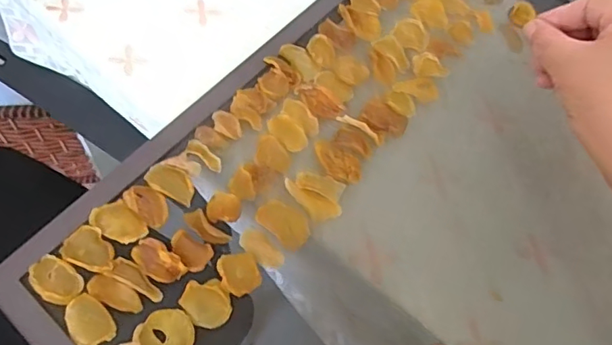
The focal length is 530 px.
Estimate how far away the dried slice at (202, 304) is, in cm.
33.9
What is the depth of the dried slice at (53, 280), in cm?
33.7
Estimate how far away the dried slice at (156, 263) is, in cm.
34.6
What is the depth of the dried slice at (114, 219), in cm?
35.3
